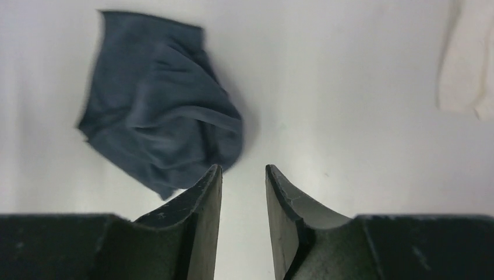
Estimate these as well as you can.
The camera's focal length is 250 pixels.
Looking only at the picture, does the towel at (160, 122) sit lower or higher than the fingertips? Higher.
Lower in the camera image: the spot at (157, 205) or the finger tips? The spot at (157, 205).
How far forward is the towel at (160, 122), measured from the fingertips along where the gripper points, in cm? 11.0 cm.
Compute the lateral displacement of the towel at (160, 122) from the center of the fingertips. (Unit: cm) Left by 9.3 cm.
